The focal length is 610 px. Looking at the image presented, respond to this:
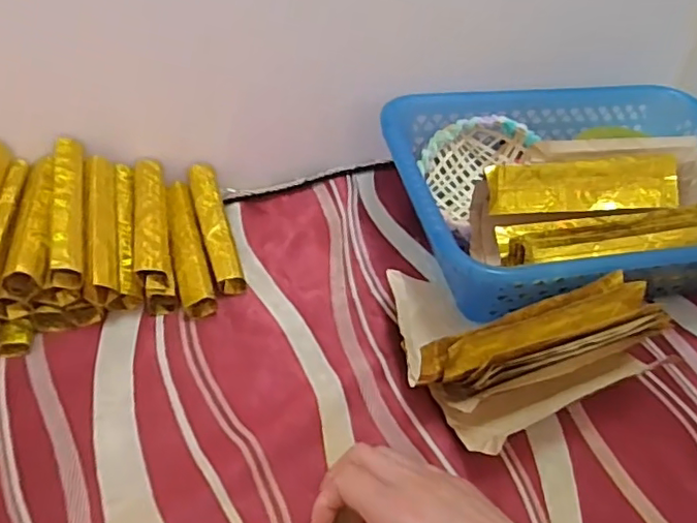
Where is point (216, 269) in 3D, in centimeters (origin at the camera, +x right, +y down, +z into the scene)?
(-10.0, 0.5, 47.2)

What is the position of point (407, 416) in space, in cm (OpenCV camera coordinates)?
(3.9, 10.1, 40.1)

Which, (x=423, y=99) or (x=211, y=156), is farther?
(x=211, y=156)

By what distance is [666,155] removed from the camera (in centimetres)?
44.3

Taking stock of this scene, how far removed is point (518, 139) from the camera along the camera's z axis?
545 millimetres

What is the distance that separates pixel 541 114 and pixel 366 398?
13.00 inches

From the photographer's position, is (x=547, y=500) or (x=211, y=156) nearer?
(x=547, y=500)

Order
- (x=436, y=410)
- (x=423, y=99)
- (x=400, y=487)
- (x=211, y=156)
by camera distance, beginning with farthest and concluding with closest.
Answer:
(x=211, y=156) → (x=423, y=99) → (x=436, y=410) → (x=400, y=487)

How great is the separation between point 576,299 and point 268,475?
21.9cm

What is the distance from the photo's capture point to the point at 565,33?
59.0 cm

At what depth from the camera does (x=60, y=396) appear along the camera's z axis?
1.371ft

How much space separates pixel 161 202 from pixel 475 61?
345mm

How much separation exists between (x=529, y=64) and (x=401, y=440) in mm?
419

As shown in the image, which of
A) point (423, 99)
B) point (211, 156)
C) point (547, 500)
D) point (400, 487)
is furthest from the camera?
point (211, 156)

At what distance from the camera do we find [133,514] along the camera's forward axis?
36.0 centimetres

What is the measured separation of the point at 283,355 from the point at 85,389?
5.11 inches

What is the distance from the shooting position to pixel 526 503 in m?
0.361

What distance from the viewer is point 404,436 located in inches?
15.43

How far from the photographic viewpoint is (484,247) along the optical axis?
1.544 ft

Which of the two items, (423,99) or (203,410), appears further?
(423,99)

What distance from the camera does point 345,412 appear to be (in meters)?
0.403

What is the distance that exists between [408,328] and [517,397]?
89 millimetres

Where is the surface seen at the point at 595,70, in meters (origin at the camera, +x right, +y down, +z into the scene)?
(0.257, -0.198, 0.602)
